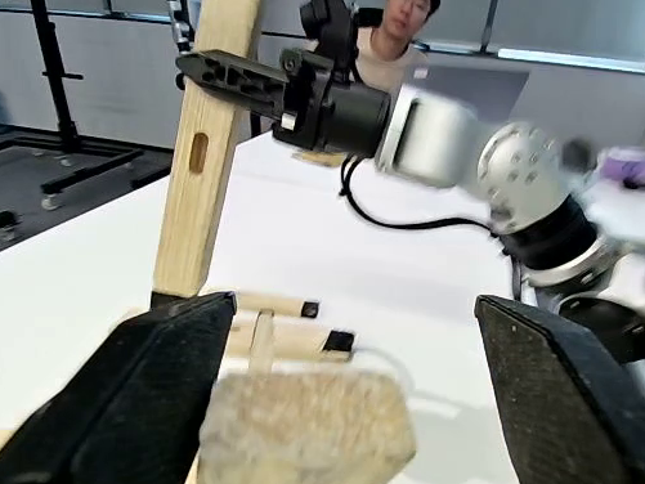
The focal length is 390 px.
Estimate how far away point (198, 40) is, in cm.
24.8
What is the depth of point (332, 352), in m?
0.406
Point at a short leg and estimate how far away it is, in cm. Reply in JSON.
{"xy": [300, 449], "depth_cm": 7.2}
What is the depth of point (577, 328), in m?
0.072
